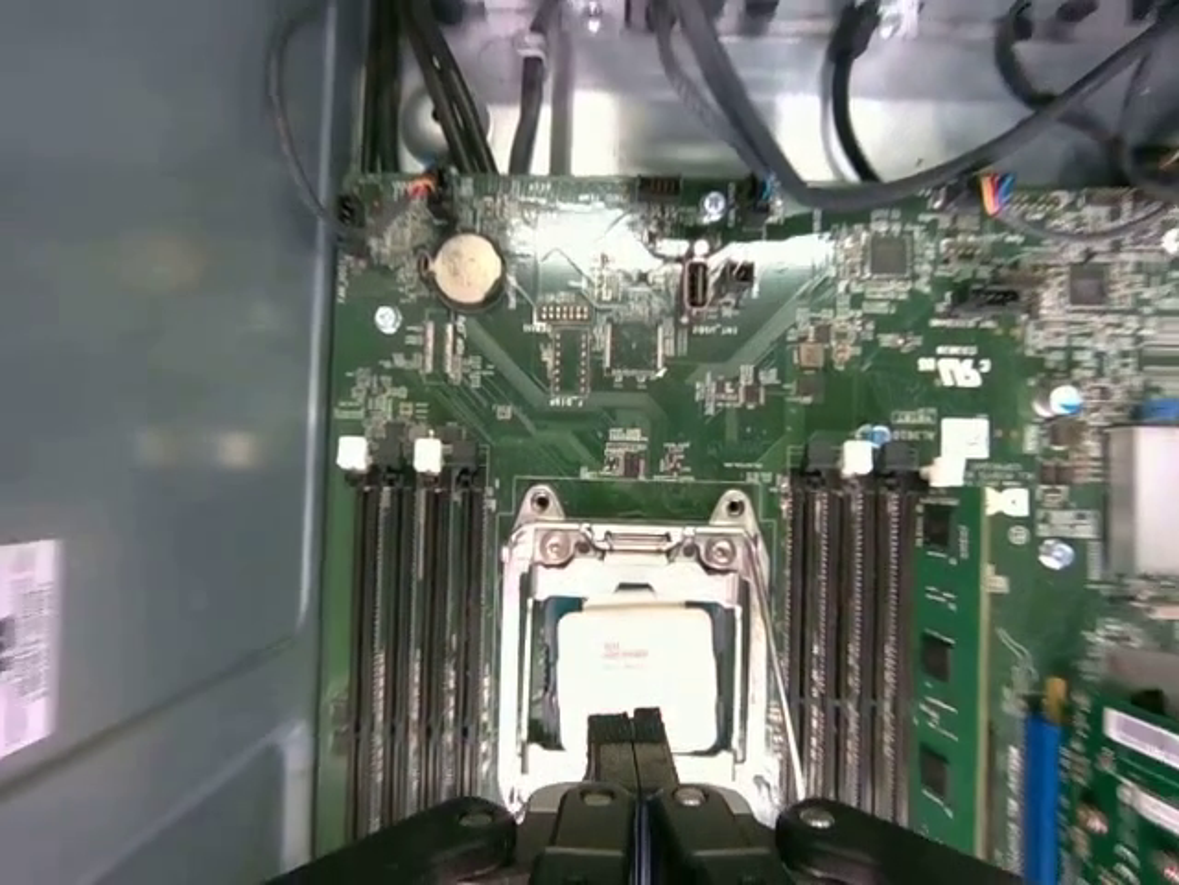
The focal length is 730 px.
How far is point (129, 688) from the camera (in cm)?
12.8
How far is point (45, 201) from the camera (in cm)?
10.6
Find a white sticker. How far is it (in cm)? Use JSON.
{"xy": [30, 566], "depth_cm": 10.5}
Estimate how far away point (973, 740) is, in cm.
17.7
